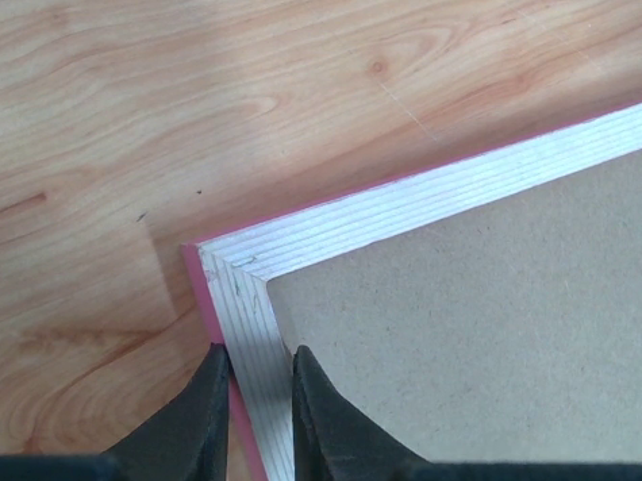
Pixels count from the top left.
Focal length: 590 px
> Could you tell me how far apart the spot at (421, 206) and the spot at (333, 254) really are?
30 millimetres
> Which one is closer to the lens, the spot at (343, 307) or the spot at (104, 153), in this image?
the spot at (104, 153)
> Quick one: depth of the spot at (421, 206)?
168 millimetres
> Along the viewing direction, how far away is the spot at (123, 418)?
145 millimetres
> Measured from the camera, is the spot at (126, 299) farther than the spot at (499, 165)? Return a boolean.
false
